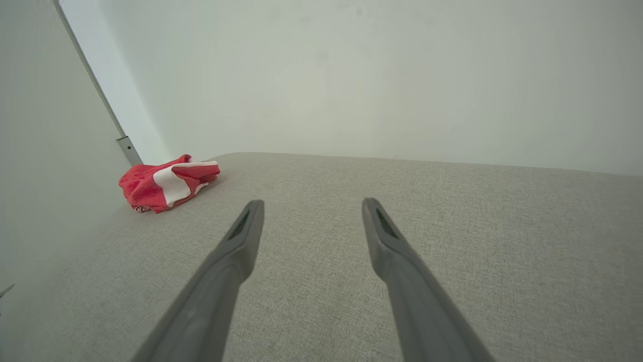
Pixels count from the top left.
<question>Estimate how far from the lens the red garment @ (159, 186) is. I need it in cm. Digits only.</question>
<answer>36.6</answer>
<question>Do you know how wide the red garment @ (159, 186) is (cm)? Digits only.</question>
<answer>6.7</answer>
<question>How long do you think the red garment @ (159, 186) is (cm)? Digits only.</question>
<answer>15.9</answer>
